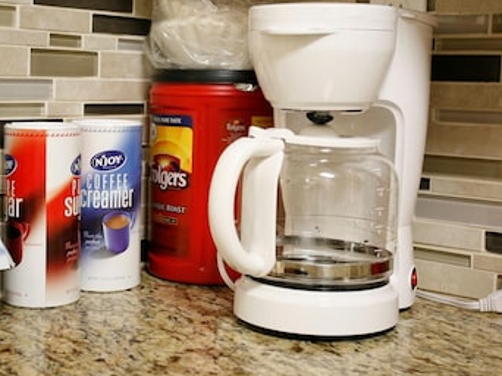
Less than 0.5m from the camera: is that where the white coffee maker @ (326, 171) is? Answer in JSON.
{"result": false}

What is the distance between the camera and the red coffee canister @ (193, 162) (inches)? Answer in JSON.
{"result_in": 50.3}

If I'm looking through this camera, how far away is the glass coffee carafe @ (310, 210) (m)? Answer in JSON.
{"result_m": 1.239}

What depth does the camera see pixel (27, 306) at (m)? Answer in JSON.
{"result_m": 1.198}

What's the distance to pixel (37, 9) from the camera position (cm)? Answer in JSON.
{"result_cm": 127.3}

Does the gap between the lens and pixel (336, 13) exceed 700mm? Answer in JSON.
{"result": true}

